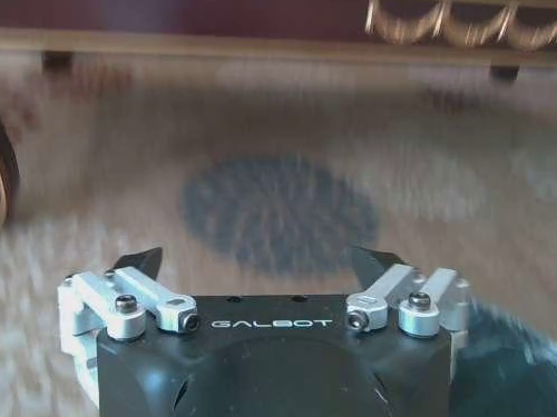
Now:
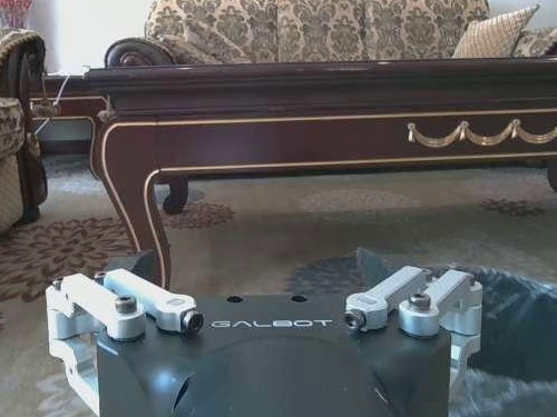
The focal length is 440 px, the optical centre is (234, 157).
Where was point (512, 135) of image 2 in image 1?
[500, 34]
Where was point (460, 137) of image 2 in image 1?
[434, 30]
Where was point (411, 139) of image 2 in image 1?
[369, 28]
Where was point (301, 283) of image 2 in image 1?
[202, 191]
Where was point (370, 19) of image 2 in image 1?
out of view
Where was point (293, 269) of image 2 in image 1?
[196, 171]
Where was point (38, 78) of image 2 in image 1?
out of view
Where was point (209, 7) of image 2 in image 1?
out of view
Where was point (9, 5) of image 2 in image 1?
out of view
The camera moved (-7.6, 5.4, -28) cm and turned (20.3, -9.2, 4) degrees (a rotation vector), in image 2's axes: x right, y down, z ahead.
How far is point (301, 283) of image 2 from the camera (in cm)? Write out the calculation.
Match in image 1: (202, 191)
Lens distortion: small
With the camera's turn undone = (202, 191) rotated by (-20.3, 9.2, -4) degrees = (282, 360)
Shift in y = 360 − 283 = 77 px
Pixels from centre = 360 − 157 = 203 px
Depth = (focal length × move down − pixels from centre × move ahead) ÷ shift = (440 × 5.4 − 203 × (-28)) ÷ 77 = (2376 − (-5684)) ÷ 77 = 8060 ÷ 77 = 104.7 cm
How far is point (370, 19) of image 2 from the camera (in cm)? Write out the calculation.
Match in image 1: out of view, so can't triangulate
Depth by eye ≈ 258.6 cm
